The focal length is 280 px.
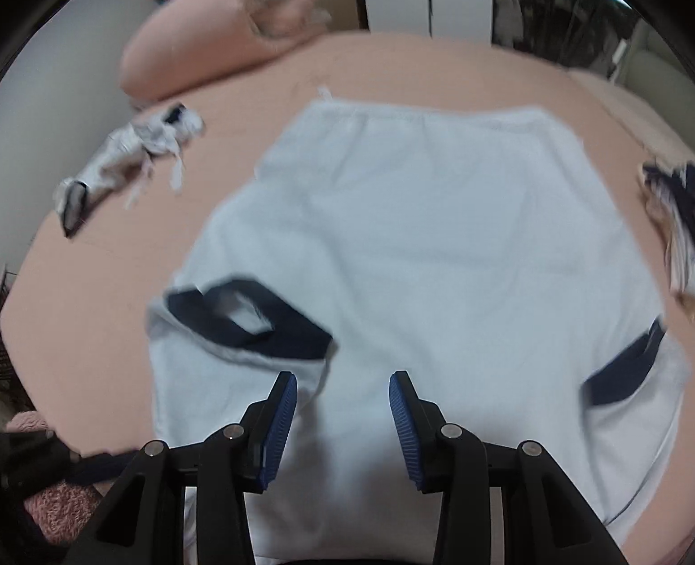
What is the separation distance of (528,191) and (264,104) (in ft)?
1.345

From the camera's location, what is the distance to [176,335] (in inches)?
6.60

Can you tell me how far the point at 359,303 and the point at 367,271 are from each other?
2.4cm

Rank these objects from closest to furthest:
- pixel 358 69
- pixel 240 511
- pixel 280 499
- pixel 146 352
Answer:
pixel 240 511, pixel 280 499, pixel 146 352, pixel 358 69

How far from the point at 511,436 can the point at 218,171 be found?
1.193ft

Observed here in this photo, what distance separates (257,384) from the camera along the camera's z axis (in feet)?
0.464

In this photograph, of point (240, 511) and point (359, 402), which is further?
point (359, 402)

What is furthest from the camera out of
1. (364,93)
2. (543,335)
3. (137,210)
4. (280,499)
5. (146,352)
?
(364,93)

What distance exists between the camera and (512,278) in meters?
0.165

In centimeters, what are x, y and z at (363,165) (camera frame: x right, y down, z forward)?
(1.5, -11.0, 24.3)

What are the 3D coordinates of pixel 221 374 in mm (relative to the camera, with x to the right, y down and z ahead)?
(-76, 54, 147)

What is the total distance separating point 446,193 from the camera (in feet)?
0.698

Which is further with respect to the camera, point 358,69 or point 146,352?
point 358,69

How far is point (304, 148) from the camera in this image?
10.81 inches

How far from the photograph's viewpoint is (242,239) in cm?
21.4

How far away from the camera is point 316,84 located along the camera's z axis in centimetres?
40.3

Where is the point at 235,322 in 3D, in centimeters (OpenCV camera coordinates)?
(-6.7, 2.3, 15.4)

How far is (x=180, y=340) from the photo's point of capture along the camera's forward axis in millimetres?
165

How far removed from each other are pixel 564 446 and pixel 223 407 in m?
0.206

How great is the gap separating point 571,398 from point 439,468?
0.130 metres

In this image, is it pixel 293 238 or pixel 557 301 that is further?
pixel 293 238

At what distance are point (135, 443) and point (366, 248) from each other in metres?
0.227

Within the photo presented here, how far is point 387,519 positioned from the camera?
10.1cm
